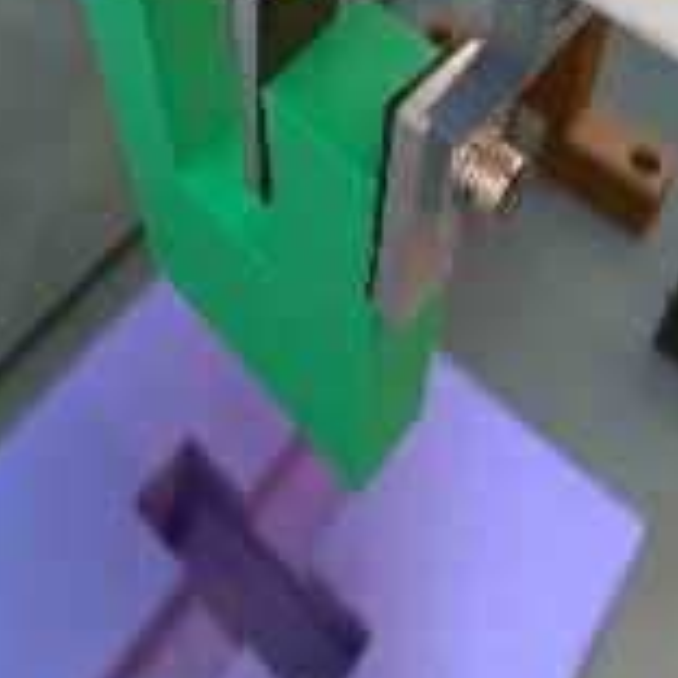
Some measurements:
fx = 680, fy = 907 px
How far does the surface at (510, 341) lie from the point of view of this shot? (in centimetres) 39 cm.
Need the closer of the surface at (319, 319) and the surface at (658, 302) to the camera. It's the surface at (319, 319).
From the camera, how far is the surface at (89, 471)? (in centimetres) 29 cm.
